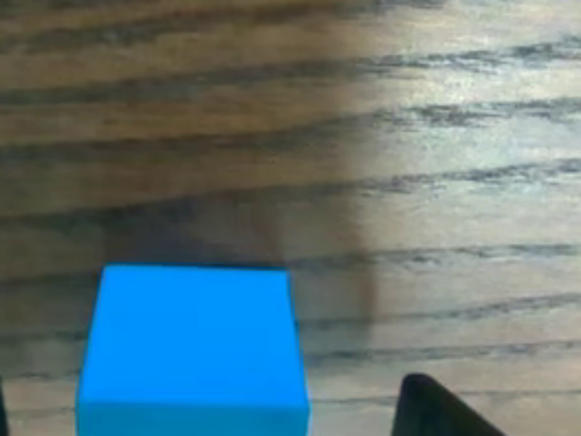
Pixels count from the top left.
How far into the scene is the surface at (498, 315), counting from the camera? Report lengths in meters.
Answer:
Around 0.110 m
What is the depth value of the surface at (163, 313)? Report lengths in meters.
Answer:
Around 0.090 m
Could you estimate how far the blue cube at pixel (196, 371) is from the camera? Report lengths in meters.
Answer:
Around 0.082 m
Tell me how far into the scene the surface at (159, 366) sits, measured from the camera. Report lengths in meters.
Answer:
Around 0.082 m
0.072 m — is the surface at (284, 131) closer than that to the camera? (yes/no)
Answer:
No
